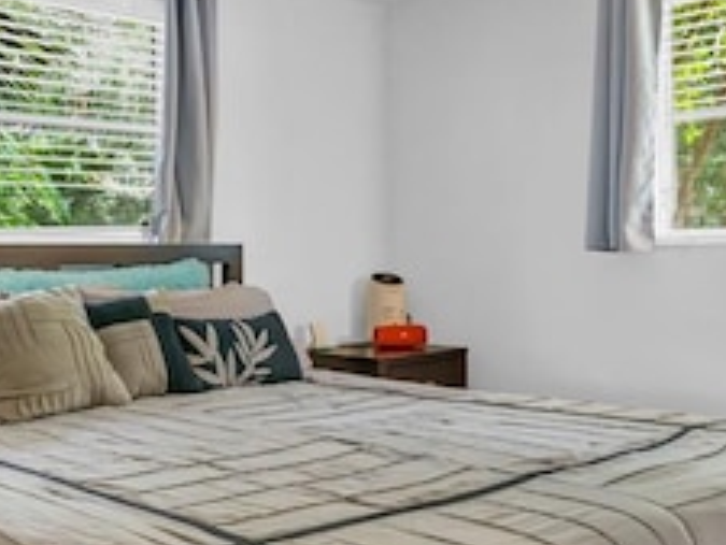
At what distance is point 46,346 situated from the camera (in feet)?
8.82

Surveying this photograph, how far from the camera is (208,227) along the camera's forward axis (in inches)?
158

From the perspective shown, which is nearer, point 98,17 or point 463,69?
point 98,17

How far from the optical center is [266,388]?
3168 mm

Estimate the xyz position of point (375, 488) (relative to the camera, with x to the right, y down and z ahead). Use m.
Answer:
(0.01, 0.39, 1.91)

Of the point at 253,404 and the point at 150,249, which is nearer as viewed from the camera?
the point at 253,404

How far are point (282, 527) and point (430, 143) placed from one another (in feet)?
11.1

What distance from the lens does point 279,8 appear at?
4.49 m

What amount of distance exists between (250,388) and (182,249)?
3.14ft

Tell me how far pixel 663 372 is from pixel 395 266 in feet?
4.41

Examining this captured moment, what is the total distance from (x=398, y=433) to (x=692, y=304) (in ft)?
6.48

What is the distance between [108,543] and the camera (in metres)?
1.52

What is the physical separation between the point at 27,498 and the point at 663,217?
3014mm

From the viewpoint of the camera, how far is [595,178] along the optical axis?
13.6ft

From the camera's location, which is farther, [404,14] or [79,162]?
[404,14]

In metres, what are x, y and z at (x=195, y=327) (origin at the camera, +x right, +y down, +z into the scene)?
(-0.53, 0.17, 3.19)

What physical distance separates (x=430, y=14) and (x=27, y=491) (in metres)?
3.51

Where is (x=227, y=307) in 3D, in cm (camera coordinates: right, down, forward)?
(-45, 11, 334)

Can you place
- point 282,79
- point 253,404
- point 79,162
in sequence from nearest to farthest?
point 253,404 → point 79,162 → point 282,79

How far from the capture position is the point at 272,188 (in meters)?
4.46

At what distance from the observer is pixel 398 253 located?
16.4 ft

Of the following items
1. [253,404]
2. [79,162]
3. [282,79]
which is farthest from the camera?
[282,79]

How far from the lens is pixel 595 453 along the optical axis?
2.29m
